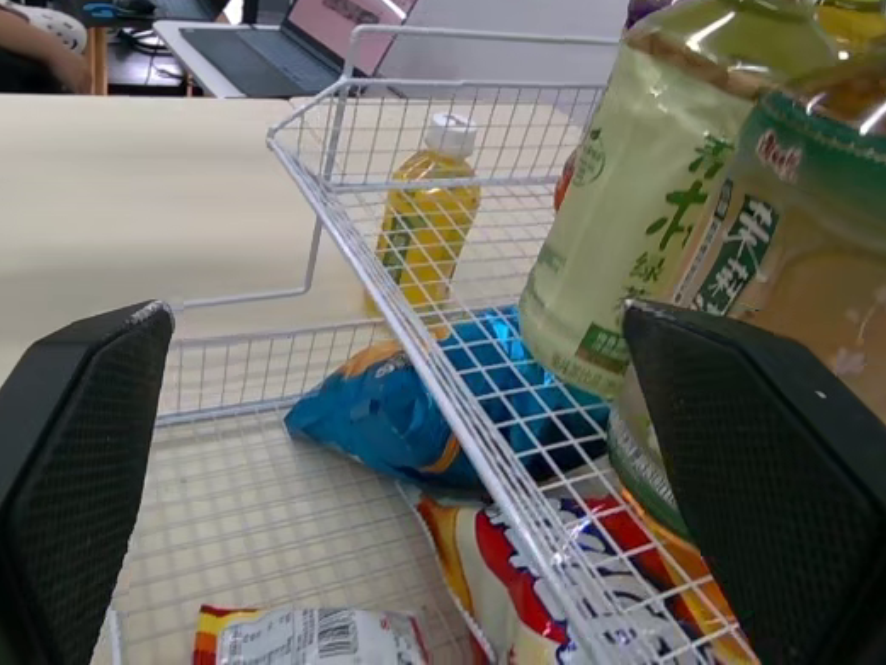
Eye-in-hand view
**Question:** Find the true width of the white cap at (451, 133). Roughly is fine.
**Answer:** 3 centimeters.

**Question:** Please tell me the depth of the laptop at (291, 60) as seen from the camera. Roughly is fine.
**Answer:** 120 centimeters.

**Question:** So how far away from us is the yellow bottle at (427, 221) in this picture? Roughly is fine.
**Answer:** 40 centimeters.

